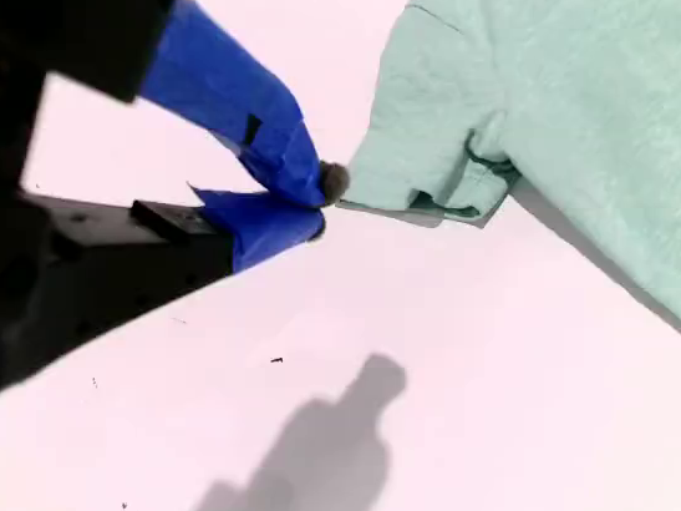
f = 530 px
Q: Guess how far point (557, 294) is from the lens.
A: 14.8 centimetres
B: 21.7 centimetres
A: A
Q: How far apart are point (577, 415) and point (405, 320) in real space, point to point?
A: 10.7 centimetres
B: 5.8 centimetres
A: B
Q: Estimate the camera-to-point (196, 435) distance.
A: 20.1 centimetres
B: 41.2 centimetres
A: A
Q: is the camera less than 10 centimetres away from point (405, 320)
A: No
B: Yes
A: A
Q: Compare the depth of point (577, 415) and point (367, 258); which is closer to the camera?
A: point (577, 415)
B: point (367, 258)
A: A
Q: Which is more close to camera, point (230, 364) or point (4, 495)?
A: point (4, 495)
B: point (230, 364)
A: B
